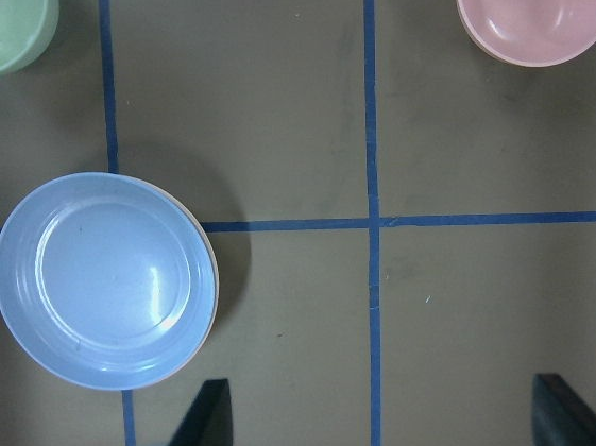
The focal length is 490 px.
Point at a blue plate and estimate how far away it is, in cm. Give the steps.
Pixel: (109, 268)
Edges: (108, 174), (108, 389)
Apparent size = 389 - 174 = 215 px
True size: about 20.1 cm
Distance = focal length * true size / apparent size = 490 * 20.1 / 215 = 45.8 cm
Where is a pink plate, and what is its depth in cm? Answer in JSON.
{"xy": [534, 11], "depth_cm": 45.0}
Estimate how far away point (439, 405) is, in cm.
49.3
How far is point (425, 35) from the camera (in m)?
0.459
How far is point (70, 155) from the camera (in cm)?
46.8
